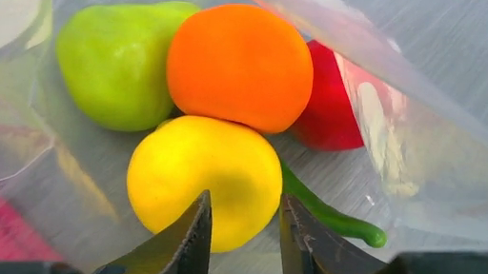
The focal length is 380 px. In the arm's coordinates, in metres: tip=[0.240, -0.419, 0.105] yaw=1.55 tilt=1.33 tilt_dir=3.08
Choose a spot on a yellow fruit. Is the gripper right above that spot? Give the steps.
Yellow fruit: pixel (199, 179)
Spot straight below the gripper: (239, 223)
Offset right in the picture ~ -0.019 m
Offset up in the picture ~ 0.018 m
Picture right, in the arm's axes = (cos(yaw), sin(yaw)) = (cos(1.55), sin(1.55)) = (0.021, 1.000)
Picture up, in the arm's axes = (-sin(yaw), cos(yaw)) = (-1.000, 0.021)
Move = offset right * picture right + offset up * picture up = -0.019 * (0.021, 1.000) + 0.018 * (-1.000, 0.021) = (-0.018, -0.019) m
Goal = tip + move = (0.240, -0.419) + (-0.018, -0.019) = (0.222, -0.438) m
Distance to move = sqrt((-0.018)**2 + (-0.019)**2) = 0.026 m
Lined up (within 0.02 m)? 0.026 >= 0.02, so no
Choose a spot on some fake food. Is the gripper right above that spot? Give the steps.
Fake food: pixel (238, 65)
Spot straight below the gripper: (239, 223)
Offset right in the picture ~ -0.005 m
Offset up in the picture ~ 0.070 m
Picture right, in the arm's axes = (cos(yaw), sin(yaw)) = (cos(1.55), sin(1.55)) = (0.021, 1.000)
Picture up, in the arm's axes = (-sin(yaw), cos(yaw)) = (-1.000, 0.021)
Move = offset right * picture right + offset up * picture up = -0.005 * (0.021, 1.000) + 0.070 * (-1.000, 0.021) = (-0.070, -0.004) m
Goal = tip + move = (0.240, -0.419) + (-0.070, -0.004) = (0.170, -0.423) m
Distance to move = sqrt((-0.070)**2 + (-0.004)**2) = 0.070 m
Lined up (within 0.02 m)? 0.070 >= 0.02, so no
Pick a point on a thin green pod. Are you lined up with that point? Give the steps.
Thin green pod: pixel (334, 217)
Spot straight below the gripper: (239, 223)
Offset right in the picture ~ 0.063 m
Offset up in the picture ~ 0.017 m
Picture right, in the arm's axes = (cos(yaw), sin(yaw)) = (cos(1.55), sin(1.55)) = (0.021, 1.000)
Picture up, in the arm's axes = (-sin(yaw), cos(yaw)) = (-1.000, 0.021)
Move = offset right * picture right + offset up * picture up = 0.063 * (0.021, 1.000) + 0.017 * (-1.000, 0.021) = (-0.016, 0.063) m
Goal = tip + move = (0.240, -0.419) + (-0.016, 0.063) = (0.224, -0.356) m
Distance to move = sqrt((-0.016)**2 + 0.063**2) = 0.065 m
Lined up (within 0.02 m)? 0.065 >= 0.02, so no
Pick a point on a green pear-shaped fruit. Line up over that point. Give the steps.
Green pear-shaped fruit: pixel (114, 60)
Spot straight below the gripper: (239, 223)
Offset right in the picture ~ -0.069 m
Offset up in the picture ~ 0.085 m
Picture right, in the arm's axes = (cos(yaw), sin(yaw)) = (cos(1.55), sin(1.55)) = (0.021, 1.000)
Picture up, in the arm's axes = (-sin(yaw), cos(yaw)) = (-1.000, 0.021)
Move = offset right * picture right + offset up * picture up = -0.069 * (0.021, 1.000) + 0.085 * (-1.000, 0.021) = (-0.086, -0.067) m
Goal = tip + move = (0.240, -0.419) + (-0.086, -0.067) = (0.154, -0.486) m
Distance to move = sqrt((-0.086)**2 + (-0.067)**2) = 0.109 m
Lined up before the move (within 0.02 m)? 0.109 >= 0.02, so no
